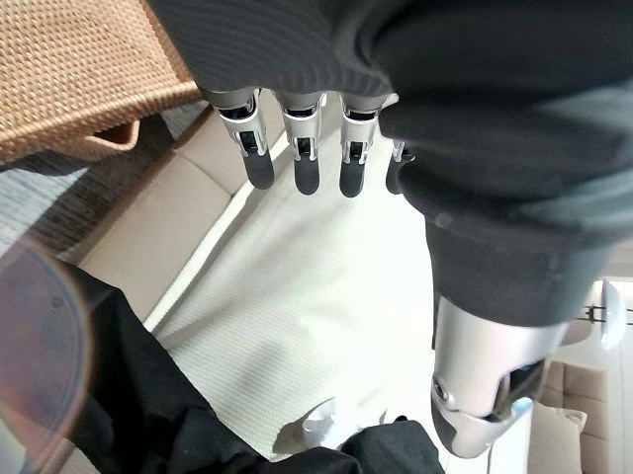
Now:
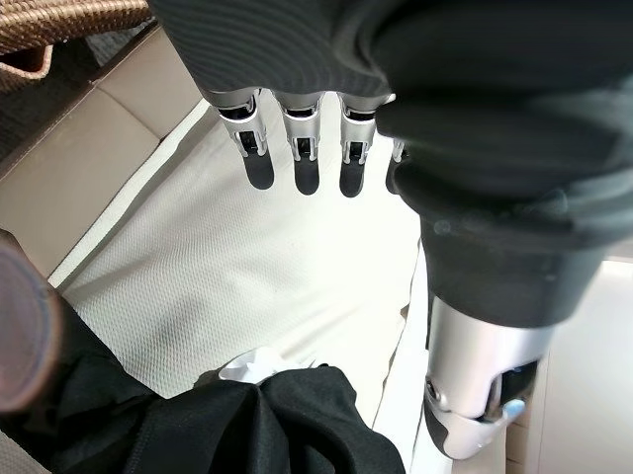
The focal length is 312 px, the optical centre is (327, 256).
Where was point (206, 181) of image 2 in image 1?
[275, 231]
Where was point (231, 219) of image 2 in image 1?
[303, 266]
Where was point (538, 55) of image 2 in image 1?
on the gripper
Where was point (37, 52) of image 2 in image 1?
[125, 127]
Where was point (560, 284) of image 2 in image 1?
on the gripper
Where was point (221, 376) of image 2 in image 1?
[305, 428]
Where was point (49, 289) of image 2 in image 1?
[150, 339]
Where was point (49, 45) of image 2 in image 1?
[137, 121]
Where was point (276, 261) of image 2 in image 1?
[346, 305]
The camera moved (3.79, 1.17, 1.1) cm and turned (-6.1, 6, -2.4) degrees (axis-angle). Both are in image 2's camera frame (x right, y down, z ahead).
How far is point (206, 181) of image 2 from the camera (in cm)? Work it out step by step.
Match in image 1: (275, 231)
Lens distortion: small
Without the rotation = (275, 231) rotated by (6.1, -6, 2.4) degrees = (241, 193)
Parallax in x = 241 - 206 = 35 px
Pixels from centre = 241 - 327 = -86 px
Depth = (focal length * move right - pixels from centre * move ahead) / parallax = (312 * 3.79 - (-86) * 1.1) / 35 = (1182.48 - (-94.6)) / 35 = 1277.08 / 35 = 36.5 cm
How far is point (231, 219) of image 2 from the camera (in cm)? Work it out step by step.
Match in image 1: (303, 266)
Lens distortion: small
Without the rotation = (303, 266) rotated by (6.1, -6, 2.4) degrees = (270, 231)
Parallax in x = 270 - 231 = 39 px
Pixels from centre = 270 - 327 = -57 px
Depth = (focal length * move right - pixels from centre * move ahead) / parallax = (312 * 3.79 - (-57) * 1.1) / 39 = (1182.48 - (-62.7)) / 39 = 1245.18 / 39 = 31.9 cm
